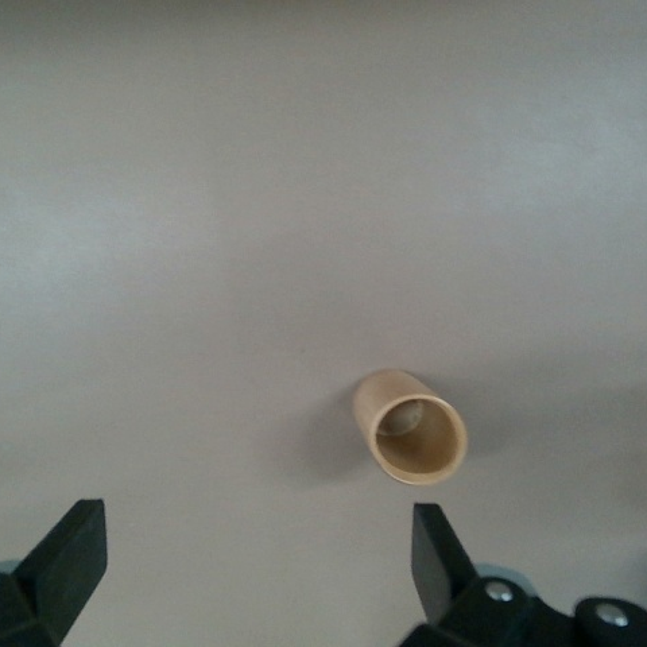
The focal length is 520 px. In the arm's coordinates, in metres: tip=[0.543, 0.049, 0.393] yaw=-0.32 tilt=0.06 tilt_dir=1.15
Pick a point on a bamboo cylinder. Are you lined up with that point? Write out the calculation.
Bamboo cylinder: pixel (410, 426)
Going straight down, the gripper lands at: (283, 359)
Error right in the picture: about 0.133 m
Error up in the picture: about -0.072 m
Picture right, in the arm's axes = (cos(yaw), sin(yaw)) = (cos(-0.32), sin(-0.32)) = (0.949, -0.315)
Picture up, in the arm's axes = (-sin(yaw), cos(yaw)) = (0.315, 0.949)
Move = error right * picture right + error up * picture up = 0.133 * (0.949, -0.315) + (-0.072) * (0.315, 0.949) = (0.104, -0.110) m
Goal = tip + move = (0.543, 0.049) + (0.104, -0.110) = (0.647, -0.061) m
Distance to move = sqrt(0.104^2 + (-0.110)^2) = 0.151 m
Lined up (within 0.02 m)? 0.151 >= 0.02, so no
